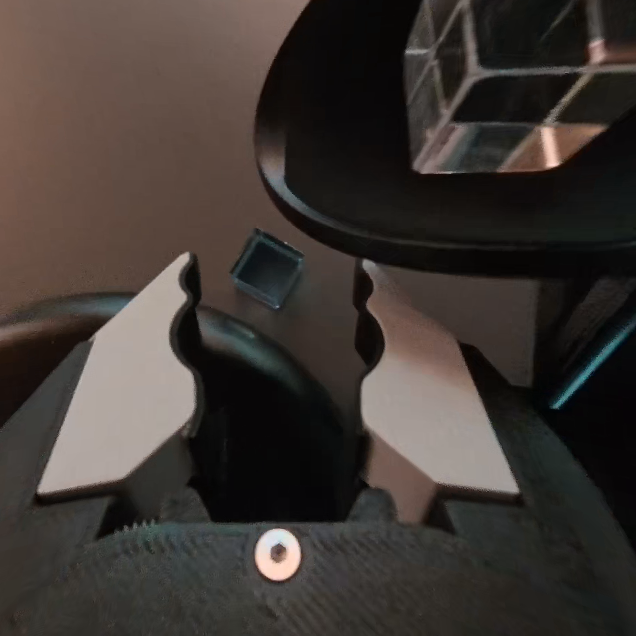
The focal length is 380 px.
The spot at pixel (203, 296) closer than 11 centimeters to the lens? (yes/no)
No.
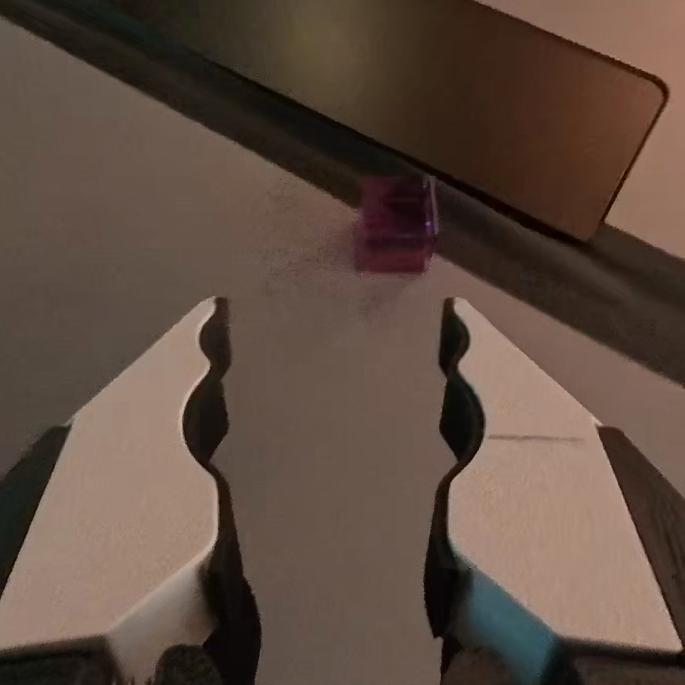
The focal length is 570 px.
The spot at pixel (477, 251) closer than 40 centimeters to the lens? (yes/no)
Yes.
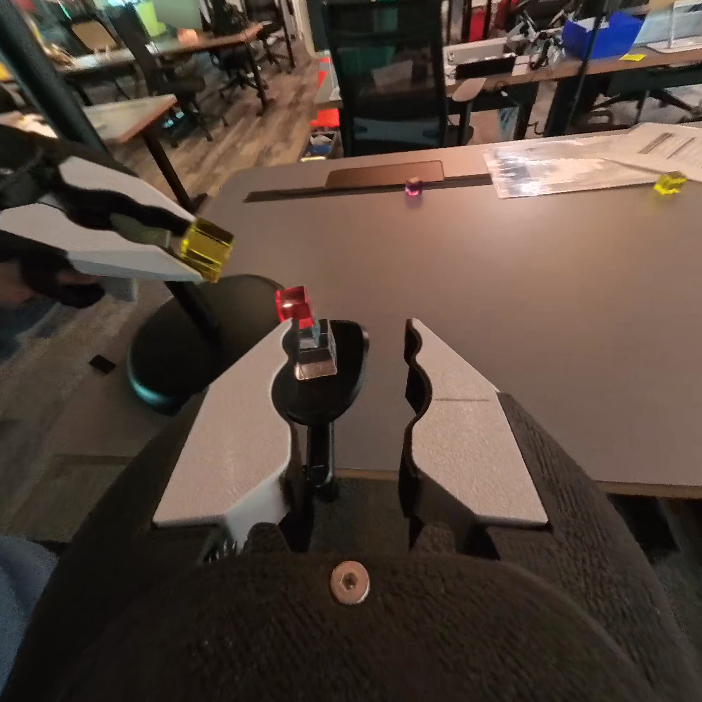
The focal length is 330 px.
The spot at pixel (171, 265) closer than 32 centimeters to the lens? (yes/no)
Yes.
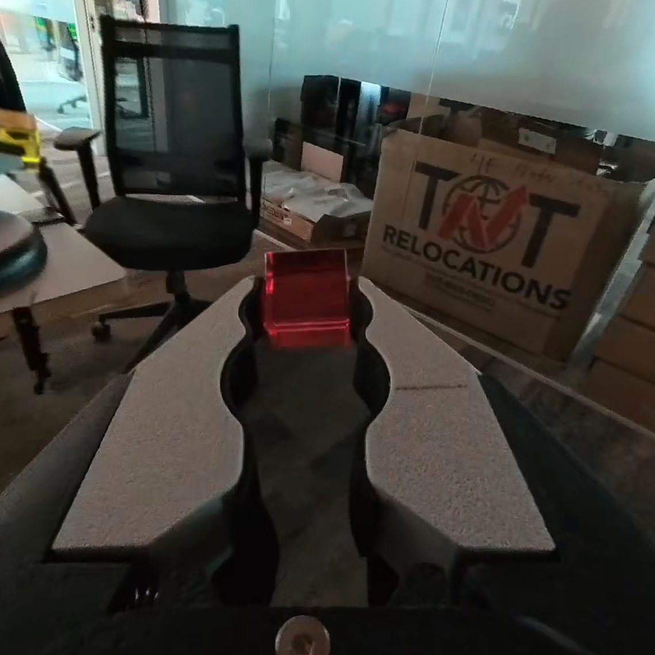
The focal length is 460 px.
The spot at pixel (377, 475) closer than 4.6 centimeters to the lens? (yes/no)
No.
